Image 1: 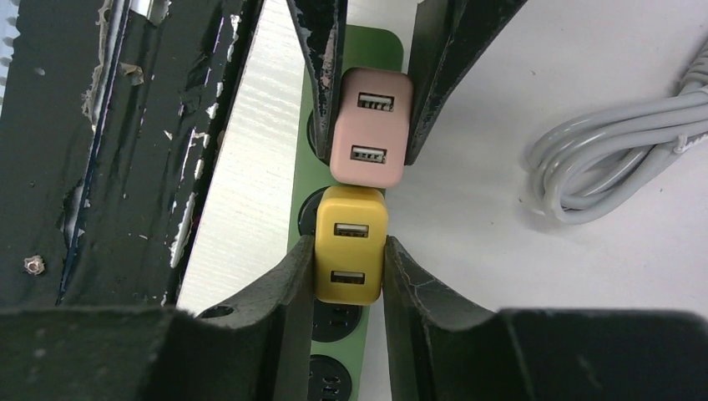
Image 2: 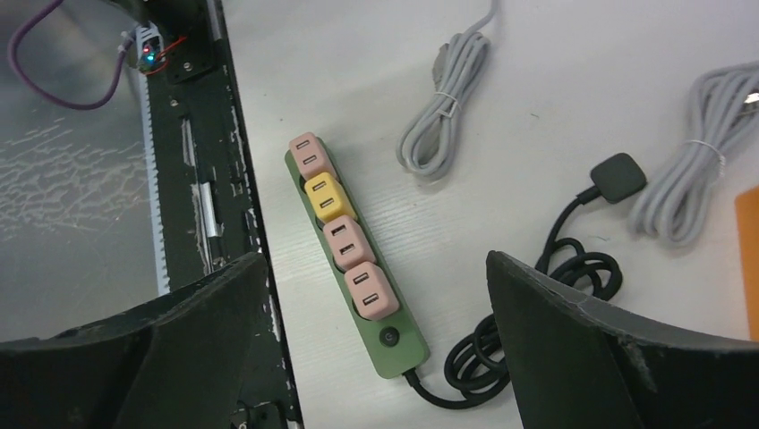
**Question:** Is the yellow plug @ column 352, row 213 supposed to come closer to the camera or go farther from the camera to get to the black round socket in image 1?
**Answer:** Farther.

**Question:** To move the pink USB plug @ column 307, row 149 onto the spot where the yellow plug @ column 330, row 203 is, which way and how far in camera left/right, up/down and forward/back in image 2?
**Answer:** Right: 23 mm, down: 49 mm, back: 17 mm.

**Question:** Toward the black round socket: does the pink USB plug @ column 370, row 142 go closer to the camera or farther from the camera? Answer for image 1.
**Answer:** Farther.

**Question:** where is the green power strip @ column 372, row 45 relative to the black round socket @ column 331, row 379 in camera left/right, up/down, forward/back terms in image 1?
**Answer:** Right: 21 mm, up: 165 mm, back: 28 mm.

